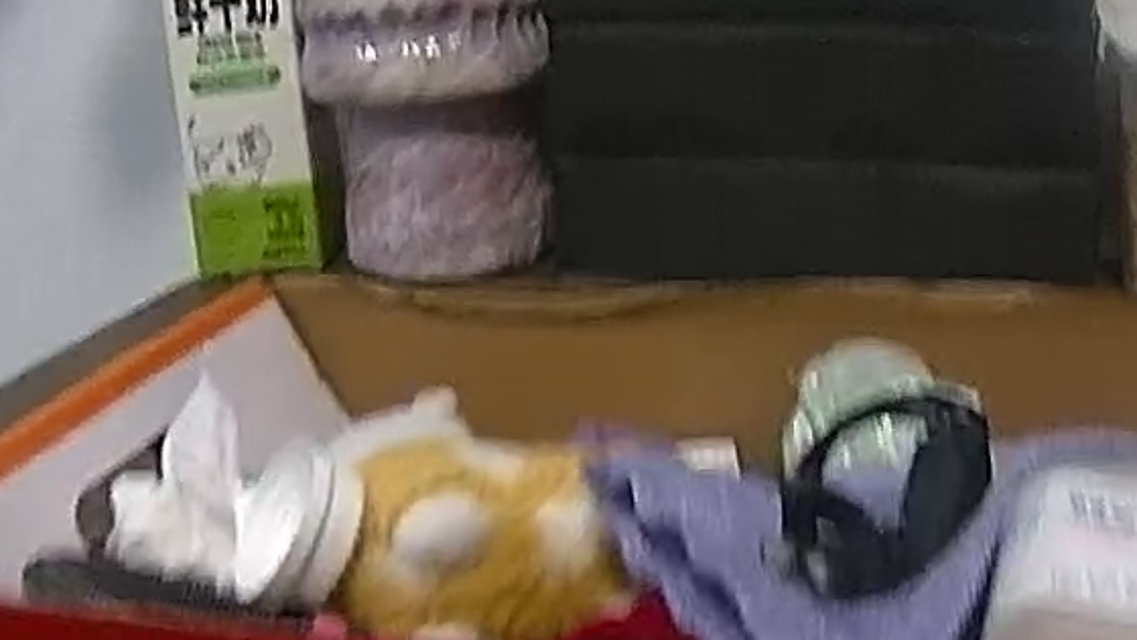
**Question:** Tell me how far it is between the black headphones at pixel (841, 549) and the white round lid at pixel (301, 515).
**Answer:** 13 cm

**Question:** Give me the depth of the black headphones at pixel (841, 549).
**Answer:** 33 cm

